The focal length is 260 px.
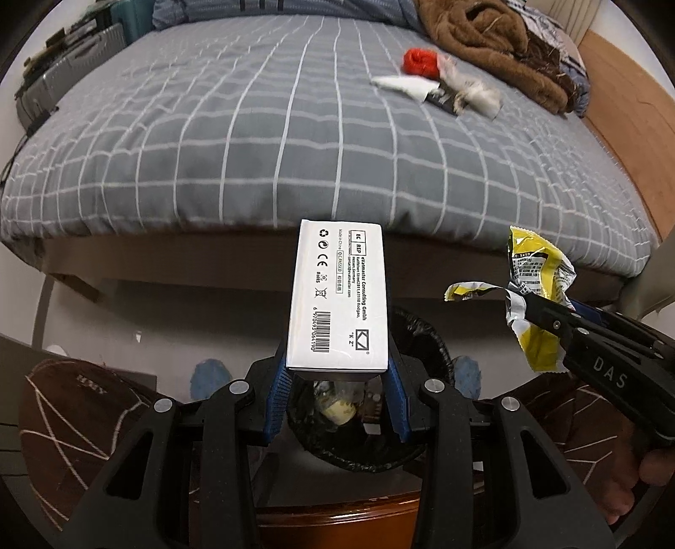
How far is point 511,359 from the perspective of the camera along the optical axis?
671 mm

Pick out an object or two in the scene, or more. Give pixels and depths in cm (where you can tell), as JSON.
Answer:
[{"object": "round black trash bin", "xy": [426, 333], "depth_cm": 41.3}, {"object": "red crumpled wad", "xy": [419, 61], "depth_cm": 27.3}, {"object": "grey checked bedspread", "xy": [252, 139], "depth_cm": 18.9}, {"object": "white cardboard box", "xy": [338, 295], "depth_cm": 10.5}, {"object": "white tissue", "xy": [404, 85], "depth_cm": 25.2}, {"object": "brown fuzzy blanket", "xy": [484, 38]}]

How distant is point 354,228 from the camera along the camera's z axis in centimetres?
12.0

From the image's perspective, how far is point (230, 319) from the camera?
635 millimetres

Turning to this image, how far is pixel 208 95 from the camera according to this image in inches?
7.95

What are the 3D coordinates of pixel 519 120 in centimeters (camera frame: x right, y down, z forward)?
(34.5, -29.4, 32.6)

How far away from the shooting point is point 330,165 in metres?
0.20

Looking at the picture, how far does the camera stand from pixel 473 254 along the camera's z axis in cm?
29.7

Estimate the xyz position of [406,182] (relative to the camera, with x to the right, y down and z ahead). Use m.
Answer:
(0.060, -0.080, 0.203)

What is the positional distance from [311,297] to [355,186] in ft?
0.41

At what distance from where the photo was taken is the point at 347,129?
0.666ft

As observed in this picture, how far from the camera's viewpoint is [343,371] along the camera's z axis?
93 mm

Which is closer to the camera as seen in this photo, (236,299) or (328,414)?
(328,414)

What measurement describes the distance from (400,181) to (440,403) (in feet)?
0.59

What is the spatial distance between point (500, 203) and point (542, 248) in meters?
0.10

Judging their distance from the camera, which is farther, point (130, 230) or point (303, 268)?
point (130, 230)

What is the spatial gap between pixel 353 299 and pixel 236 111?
209mm

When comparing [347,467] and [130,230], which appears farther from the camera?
[347,467]
